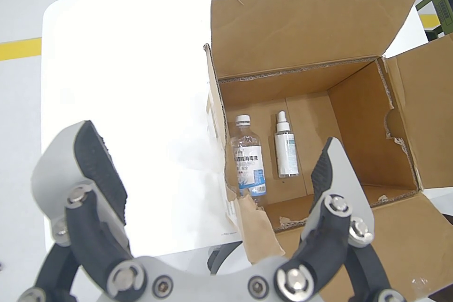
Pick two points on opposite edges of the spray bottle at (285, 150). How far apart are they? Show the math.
Real size ≈ 14.0 cm
Edge pixels: (281, 110), (289, 177)
Size in pixels = sqrt((289 - 281)^2 + (177 - 110)^2) = 67 px
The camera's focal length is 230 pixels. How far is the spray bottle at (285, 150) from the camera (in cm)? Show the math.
Distance = focal length * real size / size in pixels = 230 * 14.0 / 67 = 48.1 cm
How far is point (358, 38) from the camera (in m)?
0.336
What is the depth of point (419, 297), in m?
0.225
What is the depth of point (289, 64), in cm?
35.3
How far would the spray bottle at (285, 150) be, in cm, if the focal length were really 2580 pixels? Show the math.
Distance = focal length * real size / size in pixels = 2580 * 14.0 / 67 = 539.1 cm
